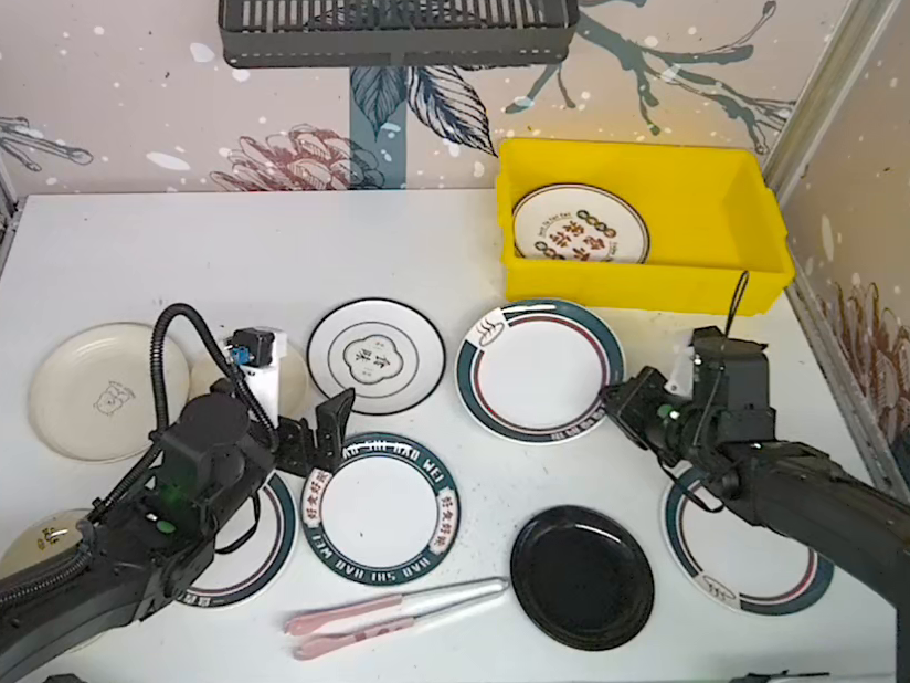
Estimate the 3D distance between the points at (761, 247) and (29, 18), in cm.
103.3
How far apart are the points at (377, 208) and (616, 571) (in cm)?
63.8
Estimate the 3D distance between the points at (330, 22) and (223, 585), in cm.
72.1
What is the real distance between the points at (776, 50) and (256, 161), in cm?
75.7
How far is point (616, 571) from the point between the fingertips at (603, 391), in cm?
19.6
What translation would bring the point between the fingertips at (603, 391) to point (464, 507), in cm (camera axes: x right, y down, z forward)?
-16.6, 12.7, -2.7
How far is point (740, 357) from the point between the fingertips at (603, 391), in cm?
23.6
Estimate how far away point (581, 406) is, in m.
0.95
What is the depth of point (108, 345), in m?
1.04
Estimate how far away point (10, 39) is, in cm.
108.9
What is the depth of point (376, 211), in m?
1.27
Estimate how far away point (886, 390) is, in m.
1.02
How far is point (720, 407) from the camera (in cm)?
71.8
